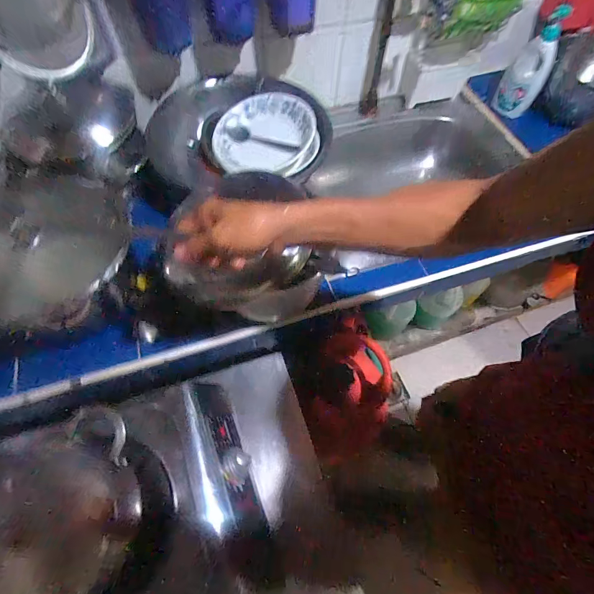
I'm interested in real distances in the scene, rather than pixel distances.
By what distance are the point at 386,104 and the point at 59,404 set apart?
1.086m

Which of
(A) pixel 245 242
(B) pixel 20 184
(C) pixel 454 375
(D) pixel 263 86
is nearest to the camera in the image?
(A) pixel 245 242

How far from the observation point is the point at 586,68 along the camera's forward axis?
34.66 inches

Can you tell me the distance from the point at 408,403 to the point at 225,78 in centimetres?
116.9

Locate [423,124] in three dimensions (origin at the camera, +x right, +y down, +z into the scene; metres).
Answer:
(0.351, -0.479, 0.969)

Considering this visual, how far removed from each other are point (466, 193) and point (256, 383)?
56.2 centimetres

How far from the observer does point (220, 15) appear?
676 mm

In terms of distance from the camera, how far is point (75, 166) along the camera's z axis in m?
0.629

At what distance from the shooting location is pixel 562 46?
0.833m

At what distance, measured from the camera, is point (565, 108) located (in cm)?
92.4

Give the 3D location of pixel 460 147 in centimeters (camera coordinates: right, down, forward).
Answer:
(49.0, -44.8, 104.5)

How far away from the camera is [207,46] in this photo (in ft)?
2.438

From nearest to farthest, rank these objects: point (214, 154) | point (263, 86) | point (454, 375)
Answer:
1. point (214, 154)
2. point (263, 86)
3. point (454, 375)

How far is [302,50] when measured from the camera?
30.52 inches

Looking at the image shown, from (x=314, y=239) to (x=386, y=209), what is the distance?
0.273ft

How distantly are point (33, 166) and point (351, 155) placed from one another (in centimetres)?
72.8

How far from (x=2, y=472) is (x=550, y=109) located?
4.588 ft

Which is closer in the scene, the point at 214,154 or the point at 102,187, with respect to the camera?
the point at 102,187

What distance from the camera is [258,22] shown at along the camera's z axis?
2.279ft

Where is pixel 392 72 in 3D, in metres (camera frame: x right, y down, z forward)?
(0.256, -0.598, 0.929)

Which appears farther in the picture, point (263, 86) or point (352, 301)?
point (263, 86)

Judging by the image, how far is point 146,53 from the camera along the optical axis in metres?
0.755

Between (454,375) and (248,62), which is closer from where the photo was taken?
(248,62)
